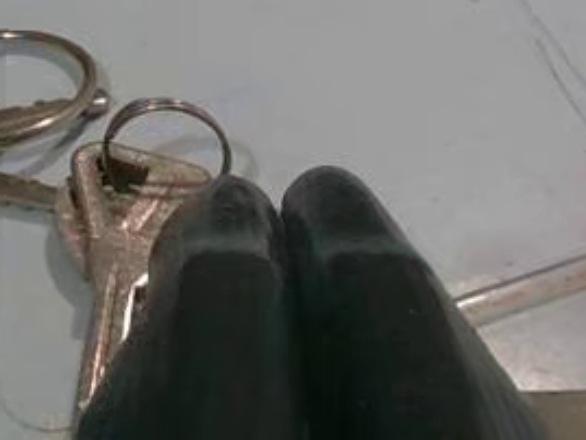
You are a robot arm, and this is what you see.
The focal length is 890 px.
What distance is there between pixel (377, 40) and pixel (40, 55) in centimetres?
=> About 6.4cm
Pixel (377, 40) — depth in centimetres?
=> About 16.6cm
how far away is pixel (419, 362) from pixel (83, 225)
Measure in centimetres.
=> About 7.4cm
